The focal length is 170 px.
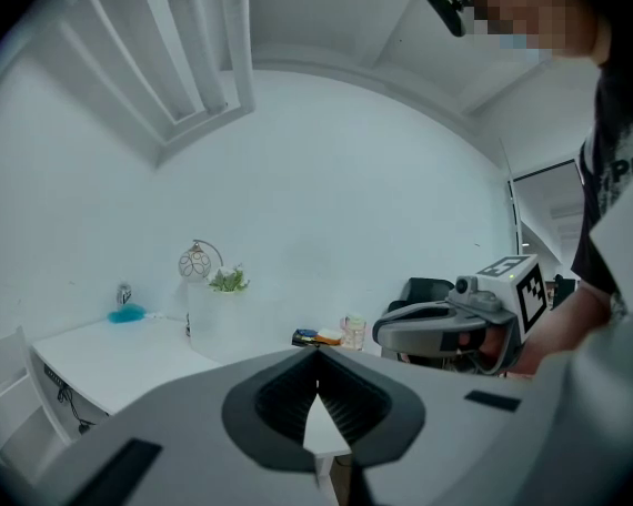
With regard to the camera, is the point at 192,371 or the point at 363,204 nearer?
the point at 192,371

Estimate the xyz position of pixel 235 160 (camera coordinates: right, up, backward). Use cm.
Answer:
(-42.9, 50.5, -79.4)

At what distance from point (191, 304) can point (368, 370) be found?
624 millimetres

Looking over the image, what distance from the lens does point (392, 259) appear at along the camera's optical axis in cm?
89.4

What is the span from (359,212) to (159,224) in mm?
1082

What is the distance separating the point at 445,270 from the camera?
3.171 feet

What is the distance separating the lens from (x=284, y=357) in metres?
0.084

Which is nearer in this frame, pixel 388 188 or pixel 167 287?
pixel 167 287

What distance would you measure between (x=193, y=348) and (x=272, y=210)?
2.244 feet

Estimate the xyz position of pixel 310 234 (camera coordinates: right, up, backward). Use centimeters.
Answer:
(-3.0, 9.1, -82.5)

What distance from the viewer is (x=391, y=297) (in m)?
0.876

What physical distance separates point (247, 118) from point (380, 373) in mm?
1245

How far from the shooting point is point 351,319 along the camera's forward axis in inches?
22.76

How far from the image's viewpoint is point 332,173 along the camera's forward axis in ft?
2.872

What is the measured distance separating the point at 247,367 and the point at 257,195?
0.846 m

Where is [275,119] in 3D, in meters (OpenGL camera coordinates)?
(-0.239, 0.811, -0.854)

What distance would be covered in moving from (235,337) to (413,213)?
111.1 centimetres

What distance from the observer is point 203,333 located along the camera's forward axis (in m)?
0.463

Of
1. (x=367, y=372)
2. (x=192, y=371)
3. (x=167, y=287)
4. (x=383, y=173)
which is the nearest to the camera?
(x=367, y=372)

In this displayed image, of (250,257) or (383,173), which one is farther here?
(383,173)

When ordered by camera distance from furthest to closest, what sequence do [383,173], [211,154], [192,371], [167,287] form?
[383,173], [211,154], [167,287], [192,371]

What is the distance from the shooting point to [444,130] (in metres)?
1.122

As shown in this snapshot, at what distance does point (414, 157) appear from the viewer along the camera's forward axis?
1000mm
